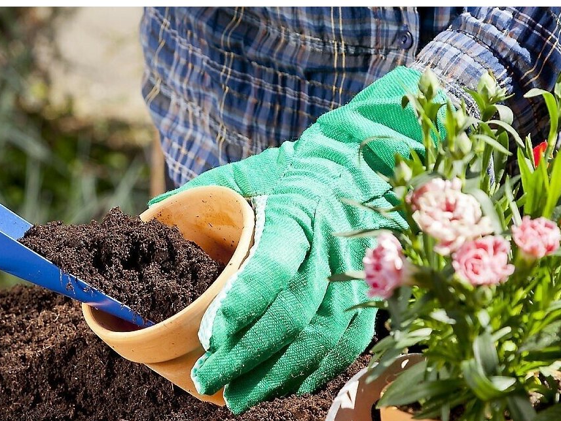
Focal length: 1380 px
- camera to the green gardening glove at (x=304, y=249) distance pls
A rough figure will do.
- 821 mm
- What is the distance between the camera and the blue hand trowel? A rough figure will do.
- 813 mm
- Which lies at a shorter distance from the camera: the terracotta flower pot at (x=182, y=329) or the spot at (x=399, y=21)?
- The terracotta flower pot at (x=182, y=329)
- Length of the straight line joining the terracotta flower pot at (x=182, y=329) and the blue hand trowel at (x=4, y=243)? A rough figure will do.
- 118 mm
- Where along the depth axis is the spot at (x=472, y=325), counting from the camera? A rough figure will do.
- 655 mm
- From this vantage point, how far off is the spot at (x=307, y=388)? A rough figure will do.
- 840 mm
